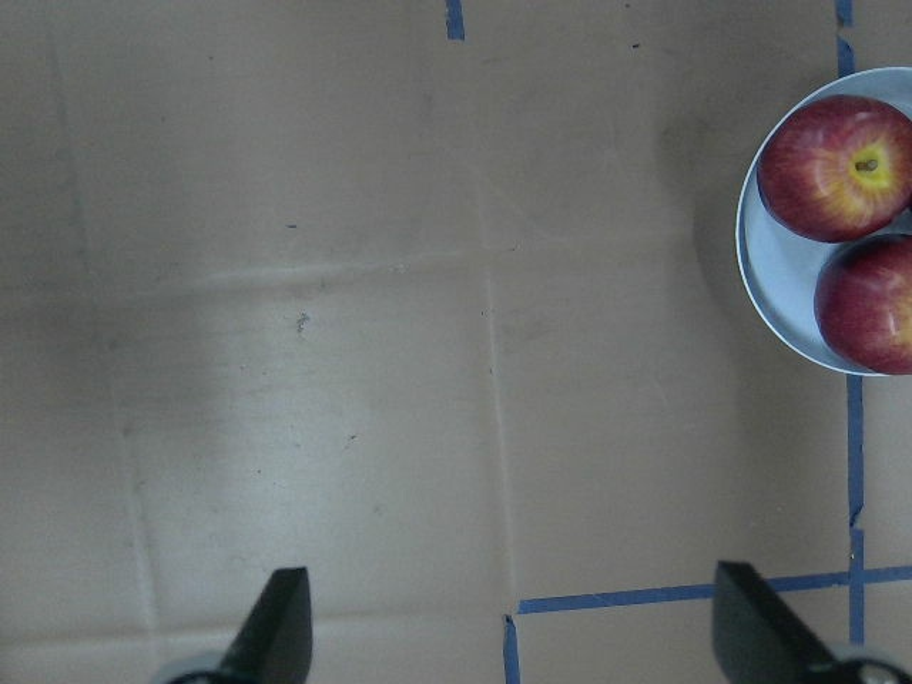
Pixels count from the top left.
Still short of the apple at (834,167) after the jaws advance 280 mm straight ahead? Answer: no
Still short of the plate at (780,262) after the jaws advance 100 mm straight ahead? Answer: yes
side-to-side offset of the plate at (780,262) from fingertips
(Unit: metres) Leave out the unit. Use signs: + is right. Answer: +0.184
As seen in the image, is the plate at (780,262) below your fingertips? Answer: no
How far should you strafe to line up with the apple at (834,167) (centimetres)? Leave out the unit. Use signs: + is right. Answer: +17.9
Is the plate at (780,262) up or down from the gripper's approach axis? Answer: up
